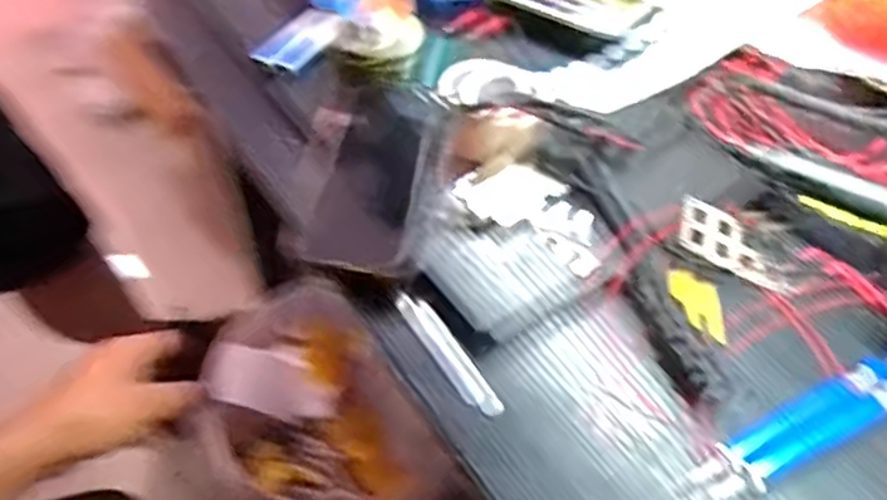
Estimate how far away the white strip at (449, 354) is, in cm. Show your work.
Edge pixels: (400, 290), (494, 416)
Physical size: about 9.2 cm
Size in pixels = sqrt((494 - 400)^2 + (416 - 290)^2) = 157 px
Focal length: about 760 px
Depth = focal length * physical size / size in pixels = 760 * 9.2 / 157 = 44.5 cm
